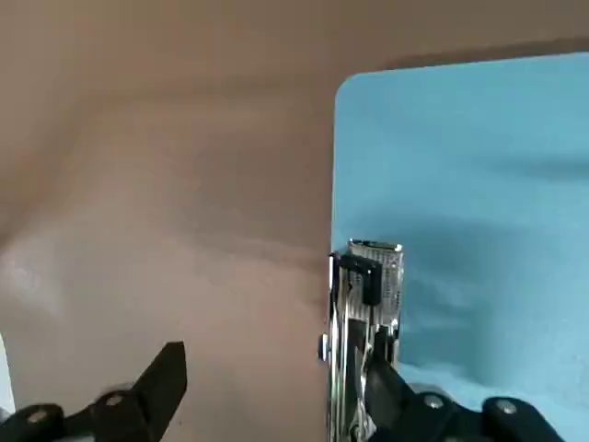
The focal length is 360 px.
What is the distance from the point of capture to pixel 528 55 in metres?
0.118

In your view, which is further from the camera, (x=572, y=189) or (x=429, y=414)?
(x=572, y=189)

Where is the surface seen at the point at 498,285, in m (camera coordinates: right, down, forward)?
(0.077, 0.024, 0.135)

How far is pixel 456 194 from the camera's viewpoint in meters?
0.136

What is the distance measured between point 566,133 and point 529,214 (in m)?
0.029

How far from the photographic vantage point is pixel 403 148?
5.60 inches

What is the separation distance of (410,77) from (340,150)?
0.039 meters

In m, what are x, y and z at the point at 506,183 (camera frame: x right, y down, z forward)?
(0.077, -0.014, 0.128)

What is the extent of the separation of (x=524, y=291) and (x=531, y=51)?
0.084 m

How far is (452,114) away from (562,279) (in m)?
0.071

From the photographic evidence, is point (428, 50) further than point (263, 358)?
No

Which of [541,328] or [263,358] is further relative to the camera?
[263,358]

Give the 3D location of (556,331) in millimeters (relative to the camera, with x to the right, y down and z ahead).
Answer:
(95, 40, 129)

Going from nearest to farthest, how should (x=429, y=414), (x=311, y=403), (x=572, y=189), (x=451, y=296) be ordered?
(x=429, y=414)
(x=572, y=189)
(x=451, y=296)
(x=311, y=403)

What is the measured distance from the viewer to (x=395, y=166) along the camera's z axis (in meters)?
0.145

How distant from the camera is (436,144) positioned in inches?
5.37

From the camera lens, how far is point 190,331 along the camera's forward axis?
8.66 inches

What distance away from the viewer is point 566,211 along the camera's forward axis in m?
0.122

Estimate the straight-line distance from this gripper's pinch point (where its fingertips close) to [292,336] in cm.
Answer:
2.8

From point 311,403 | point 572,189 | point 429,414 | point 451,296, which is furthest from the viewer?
point 311,403

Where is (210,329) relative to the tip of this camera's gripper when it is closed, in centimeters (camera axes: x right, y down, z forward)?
(-4.2, 0.9, 5.6)

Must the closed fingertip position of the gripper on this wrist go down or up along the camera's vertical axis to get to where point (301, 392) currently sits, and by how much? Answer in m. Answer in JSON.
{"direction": "down", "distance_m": 0.035}

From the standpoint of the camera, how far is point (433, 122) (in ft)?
0.445

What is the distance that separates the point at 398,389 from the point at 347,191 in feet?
0.265

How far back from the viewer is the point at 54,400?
328mm

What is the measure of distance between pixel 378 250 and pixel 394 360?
0.149 feet

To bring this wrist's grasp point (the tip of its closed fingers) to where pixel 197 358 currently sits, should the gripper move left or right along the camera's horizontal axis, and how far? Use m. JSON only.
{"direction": "left", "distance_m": 0.053}
